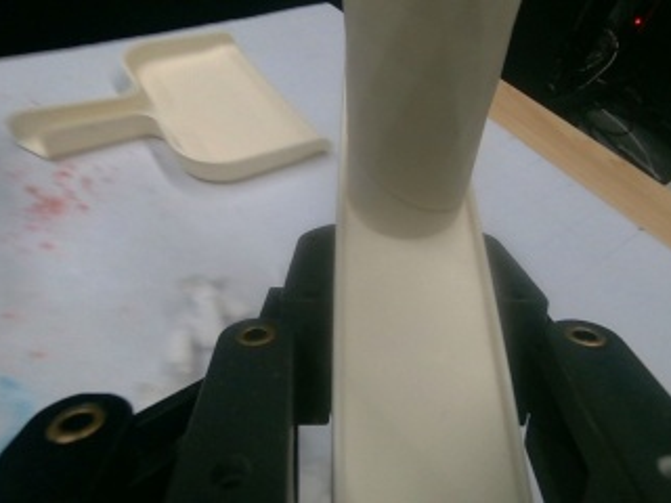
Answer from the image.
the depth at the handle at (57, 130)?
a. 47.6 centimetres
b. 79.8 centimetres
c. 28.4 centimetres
c. 28.4 centimetres
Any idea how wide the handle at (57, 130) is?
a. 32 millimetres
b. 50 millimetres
a. 32 millimetres
